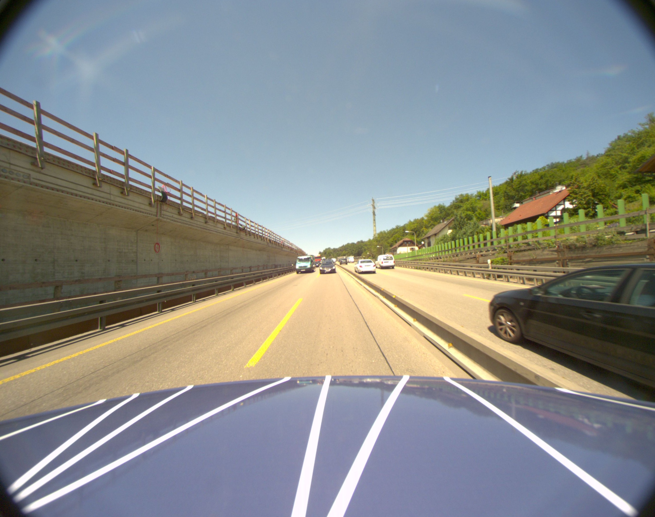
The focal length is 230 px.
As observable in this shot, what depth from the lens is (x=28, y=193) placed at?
636 centimetres

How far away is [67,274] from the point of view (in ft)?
26.5

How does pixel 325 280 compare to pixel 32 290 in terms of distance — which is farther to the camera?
pixel 325 280

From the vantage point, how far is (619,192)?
130 feet

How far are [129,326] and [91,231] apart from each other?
506cm

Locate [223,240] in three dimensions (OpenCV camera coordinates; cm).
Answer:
(-860, -166, 1868)

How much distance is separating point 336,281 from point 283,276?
34.6 feet

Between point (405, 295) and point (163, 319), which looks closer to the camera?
point (163, 319)

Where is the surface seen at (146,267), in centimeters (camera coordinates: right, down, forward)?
(-914, 34, 1154)

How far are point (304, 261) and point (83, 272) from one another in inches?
888

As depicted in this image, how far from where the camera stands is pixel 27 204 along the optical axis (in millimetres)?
6653

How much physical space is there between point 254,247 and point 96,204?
18.6 metres

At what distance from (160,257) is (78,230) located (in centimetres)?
416

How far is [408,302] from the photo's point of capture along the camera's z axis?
28.4ft

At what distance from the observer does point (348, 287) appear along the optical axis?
1317 cm

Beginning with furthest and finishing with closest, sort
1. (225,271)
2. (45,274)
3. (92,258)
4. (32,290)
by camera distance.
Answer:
(225,271), (92,258), (45,274), (32,290)

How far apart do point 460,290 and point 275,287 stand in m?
10.7

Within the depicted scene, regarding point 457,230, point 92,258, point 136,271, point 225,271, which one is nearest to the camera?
point 92,258

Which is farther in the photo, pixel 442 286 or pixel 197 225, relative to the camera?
pixel 197 225

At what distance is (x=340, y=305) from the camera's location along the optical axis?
27.5 feet

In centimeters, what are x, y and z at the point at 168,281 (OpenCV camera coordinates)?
(-911, 114, 1311)

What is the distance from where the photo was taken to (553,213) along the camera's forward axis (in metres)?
32.9

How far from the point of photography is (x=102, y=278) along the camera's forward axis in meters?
9.33
